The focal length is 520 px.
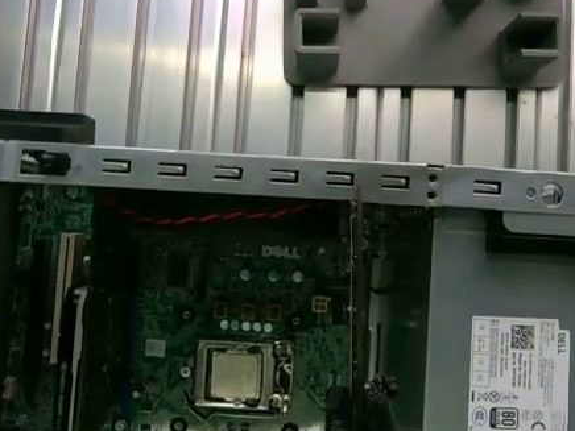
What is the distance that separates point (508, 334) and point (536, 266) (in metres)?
0.031

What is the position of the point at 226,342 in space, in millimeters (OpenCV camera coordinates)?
(-41, 85, 359)

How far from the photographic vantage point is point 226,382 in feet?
1.173

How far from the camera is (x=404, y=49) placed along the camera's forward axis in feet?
1.221

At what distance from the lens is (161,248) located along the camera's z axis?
0.367 metres

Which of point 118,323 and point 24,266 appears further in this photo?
point 24,266

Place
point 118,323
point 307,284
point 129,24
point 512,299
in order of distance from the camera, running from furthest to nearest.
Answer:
point 129,24 > point 307,284 > point 118,323 > point 512,299

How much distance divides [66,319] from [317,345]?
6.24 inches

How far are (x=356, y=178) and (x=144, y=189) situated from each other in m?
0.084

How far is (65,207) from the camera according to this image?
0.371 meters

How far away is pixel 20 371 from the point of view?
367mm

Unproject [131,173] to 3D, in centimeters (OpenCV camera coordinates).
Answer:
(-6.1, -1.7, 21.0)

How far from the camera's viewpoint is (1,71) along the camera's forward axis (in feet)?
1.267

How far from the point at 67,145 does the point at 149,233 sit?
0.161 m

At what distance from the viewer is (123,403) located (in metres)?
0.364

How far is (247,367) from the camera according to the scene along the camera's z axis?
357 mm

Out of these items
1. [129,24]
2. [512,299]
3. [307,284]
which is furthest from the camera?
[129,24]

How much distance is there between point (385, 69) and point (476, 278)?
0.669ft

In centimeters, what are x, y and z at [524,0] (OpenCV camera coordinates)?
(17.5, -15.9, 36.8)

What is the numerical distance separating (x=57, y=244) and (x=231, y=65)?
175mm

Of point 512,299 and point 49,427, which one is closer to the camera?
point 512,299

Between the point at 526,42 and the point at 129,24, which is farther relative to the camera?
the point at 129,24

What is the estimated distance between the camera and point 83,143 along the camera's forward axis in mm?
247
